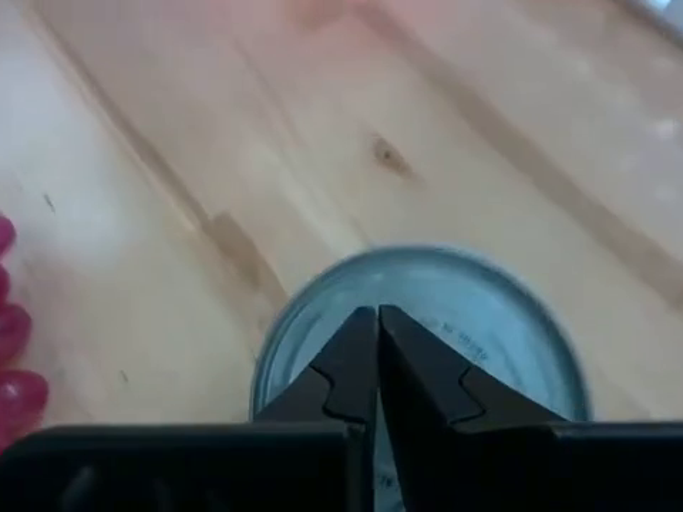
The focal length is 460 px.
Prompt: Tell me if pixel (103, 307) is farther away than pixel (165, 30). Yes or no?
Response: no

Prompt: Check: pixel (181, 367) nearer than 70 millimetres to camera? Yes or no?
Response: no

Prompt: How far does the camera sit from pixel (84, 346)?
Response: ~158 millimetres

